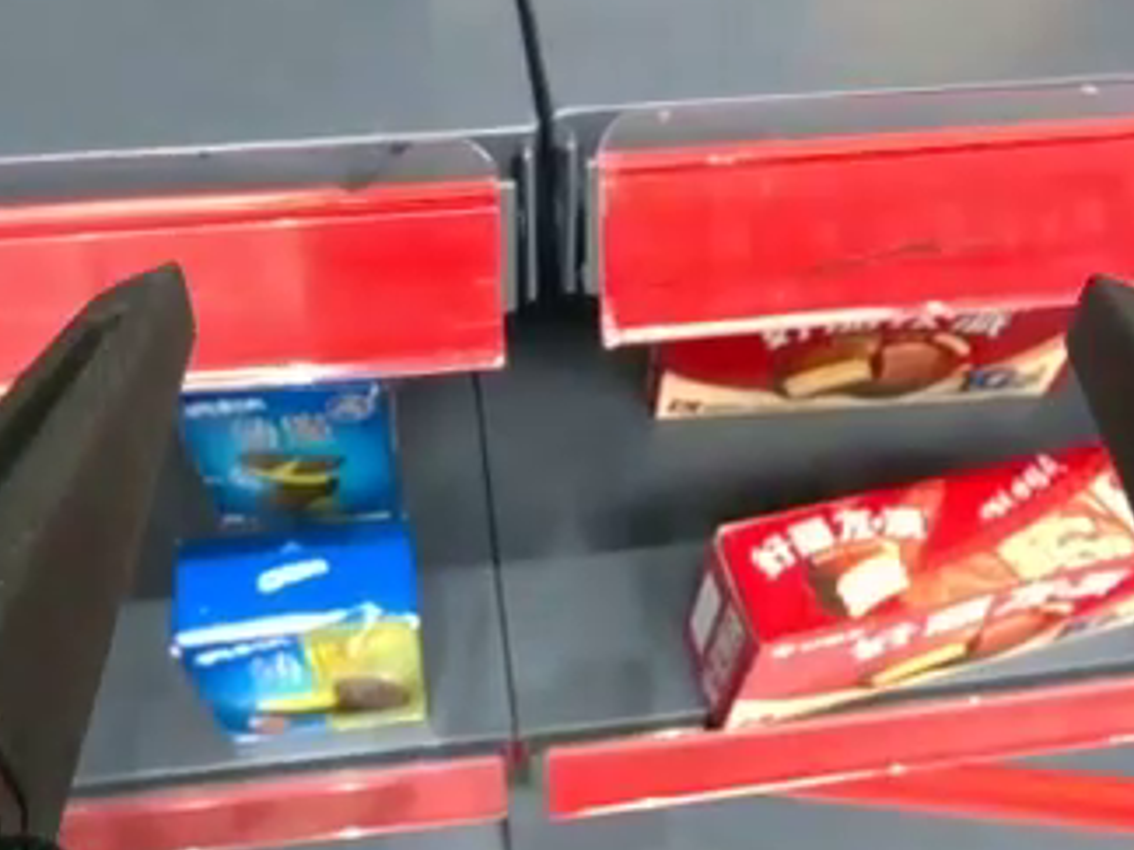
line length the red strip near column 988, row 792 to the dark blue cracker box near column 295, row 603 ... 38.1 cm.
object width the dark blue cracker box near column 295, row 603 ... 9.4 cm.
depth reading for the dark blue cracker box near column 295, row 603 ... 44.9 cm.
